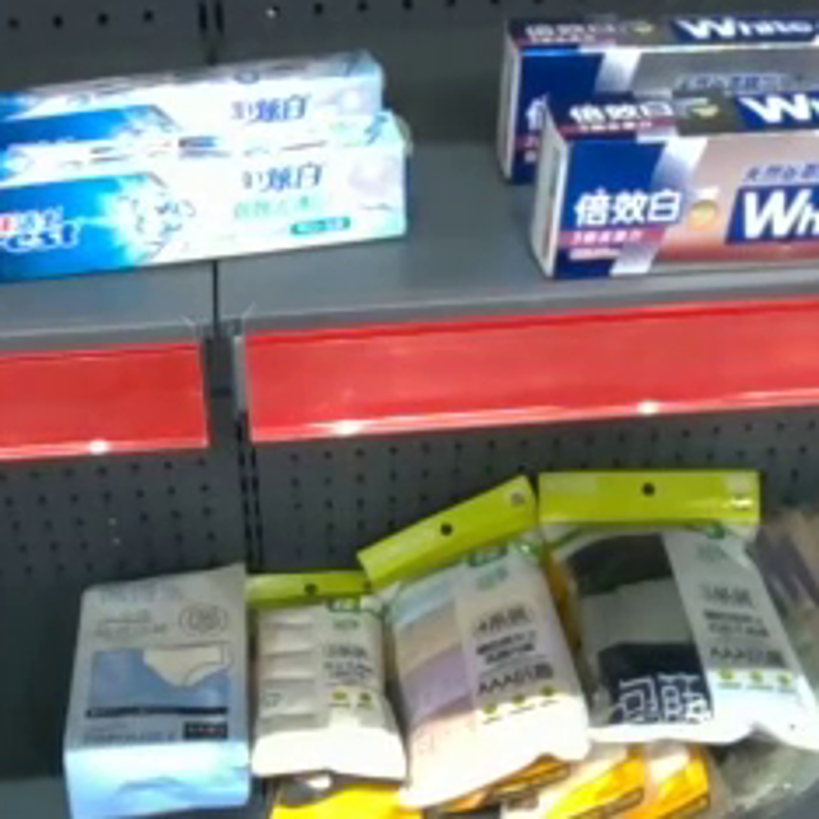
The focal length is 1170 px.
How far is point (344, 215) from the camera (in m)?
0.459
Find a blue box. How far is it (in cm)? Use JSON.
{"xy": [54, 208], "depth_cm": 43.6}
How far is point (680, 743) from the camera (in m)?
0.717
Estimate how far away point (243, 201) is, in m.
0.450
